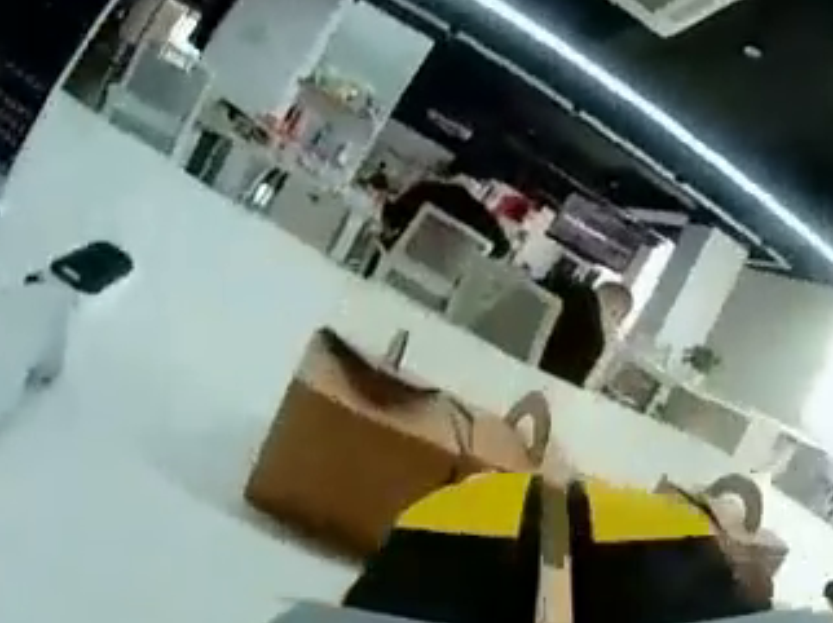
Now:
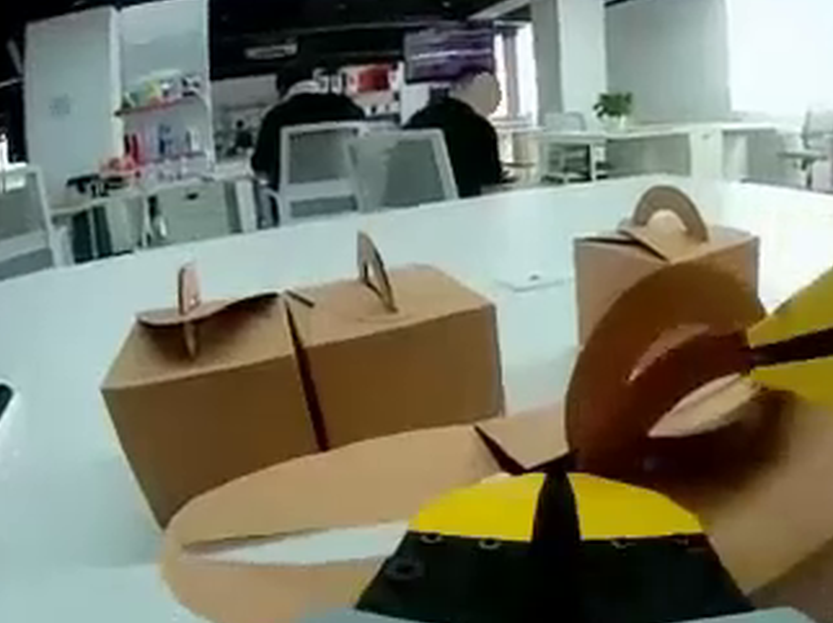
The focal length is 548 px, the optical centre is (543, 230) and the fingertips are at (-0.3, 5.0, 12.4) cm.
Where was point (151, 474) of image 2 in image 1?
[274, 462]
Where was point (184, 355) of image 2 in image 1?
[369, 395]
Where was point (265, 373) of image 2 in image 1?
[428, 454]
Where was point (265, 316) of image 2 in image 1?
[432, 404]
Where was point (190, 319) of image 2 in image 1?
[397, 377]
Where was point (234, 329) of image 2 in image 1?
[410, 401]
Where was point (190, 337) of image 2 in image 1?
[377, 384]
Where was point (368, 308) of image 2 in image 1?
[515, 452]
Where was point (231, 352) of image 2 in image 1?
[410, 420]
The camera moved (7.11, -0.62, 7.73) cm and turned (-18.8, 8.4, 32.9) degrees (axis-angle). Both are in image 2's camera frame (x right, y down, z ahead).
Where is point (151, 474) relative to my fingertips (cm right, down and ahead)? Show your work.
Same point in image 1: (274, 462)
Lens distortion: too large to triangulate
Depth by eye ≈ 18.5 cm
Right of the camera ≈ -18.0 cm
Down from the camera ≈ 11.2 cm
Offset = (right, down, depth) − fingertips = (-18.0, 11.2, 18.5) − (-0.3, 5.0, 12.4) = (-17.7, 6.2, 6.1) cm
Between the fingers? no
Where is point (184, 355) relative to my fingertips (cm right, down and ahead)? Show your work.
Same point in image 1: (369, 395)
Lens distortion: too large to triangulate
Depth by eye ≈ 20.8 cm
Right of the camera ≈ -16.5 cm
Down from the camera ≈ 5.7 cm
Offset = (right, down, depth) − fingertips = (-16.5, 5.7, 20.8) − (-0.3, 5.0, 12.4) = (-16.2, 0.7, 8.4) cm
Between the fingers? no
